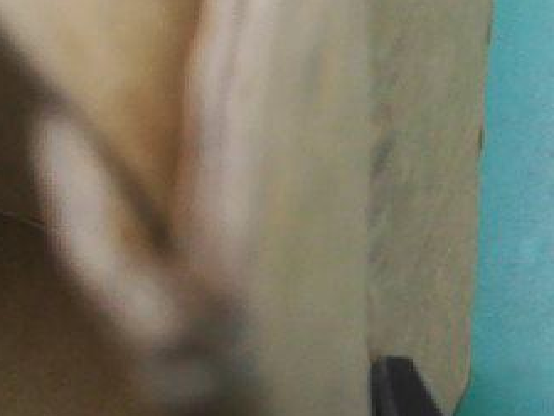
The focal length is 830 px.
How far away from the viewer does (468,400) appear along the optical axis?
0.20m

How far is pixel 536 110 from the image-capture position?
229mm

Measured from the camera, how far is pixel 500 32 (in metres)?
0.25

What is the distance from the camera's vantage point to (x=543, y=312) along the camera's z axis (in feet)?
0.66

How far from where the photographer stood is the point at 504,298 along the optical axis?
20.6 cm

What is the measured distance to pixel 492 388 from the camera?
0.644 feet

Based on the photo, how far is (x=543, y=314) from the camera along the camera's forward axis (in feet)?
0.66

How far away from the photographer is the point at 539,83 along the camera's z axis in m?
0.23
